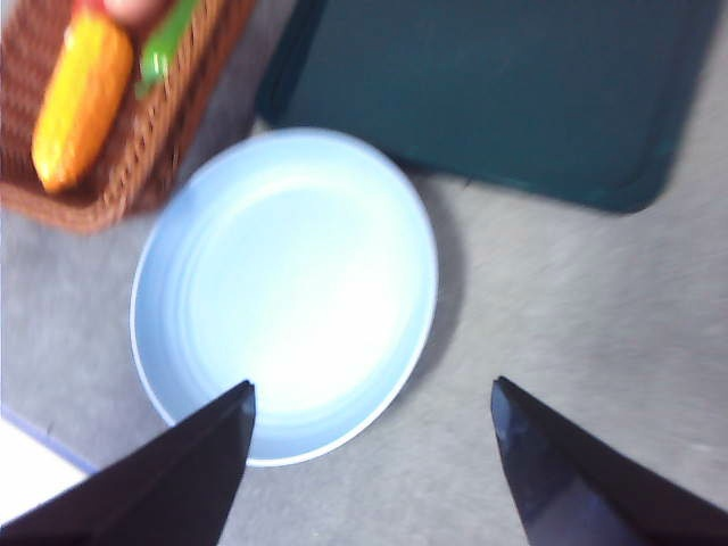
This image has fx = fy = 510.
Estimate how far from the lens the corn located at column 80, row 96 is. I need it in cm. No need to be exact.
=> 38
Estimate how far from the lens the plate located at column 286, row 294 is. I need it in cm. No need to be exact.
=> 32
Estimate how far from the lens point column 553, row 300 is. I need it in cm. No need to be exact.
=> 27
